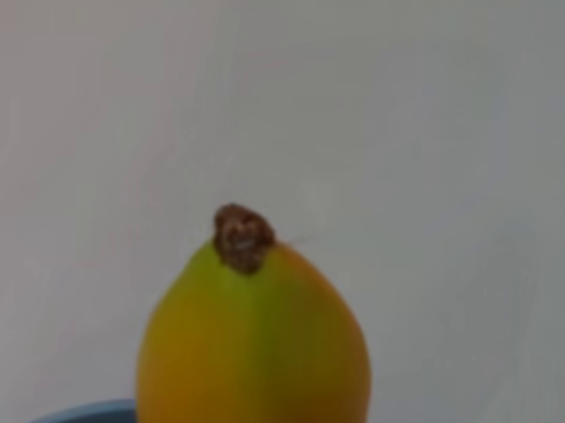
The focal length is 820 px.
> If you measured straight from pixel [381, 358] to pixel [96, 323] with a ruler, what would you get (metres)? Roughly is fine.
roughly 0.11 m
> What's the camera's distance to pixel [96, 323] (metres)? Roughly is fine.
roughly 0.31 m
> What is the distance between pixel [114, 310] and pixel [257, 70], measured point to point (metres)? Roughly is fine.
roughly 0.13 m
> Which would the camera see as farther away: pixel [257, 70] or pixel [66, 366]?
pixel [257, 70]
> Nearer to camera: pixel [95, 43], or pixel [114, 310]?
pixel [114, 310]
> If you measured straight from pixel [95, 43] to pixel [66, 366] with a ruler, what would you get (metres)? Roughly is fine.
roughly 0.17 m
> Camera-to-pixel [381, 358] range (metres)? Roughly is fine.
roughly 0.28 m
